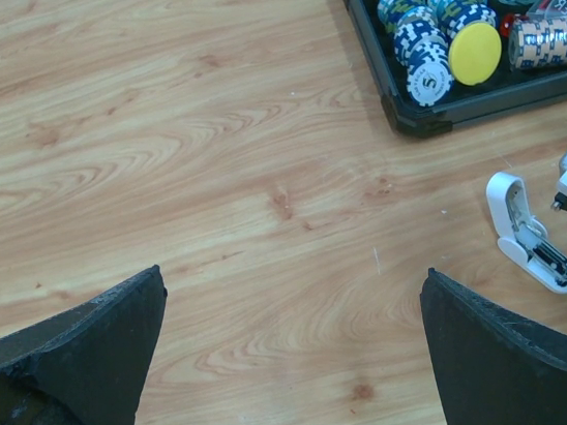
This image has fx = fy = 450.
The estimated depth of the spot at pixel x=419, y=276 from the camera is 358 mm.
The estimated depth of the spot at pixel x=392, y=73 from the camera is 393 mm.
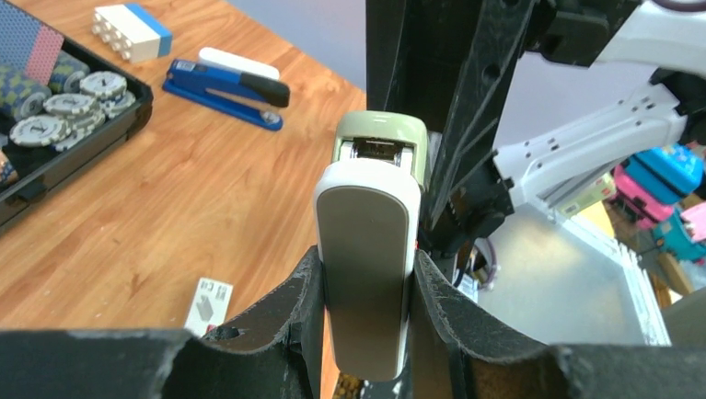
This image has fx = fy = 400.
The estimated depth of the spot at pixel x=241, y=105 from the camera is 535 mm.
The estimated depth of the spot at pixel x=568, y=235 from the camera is 785 mm.
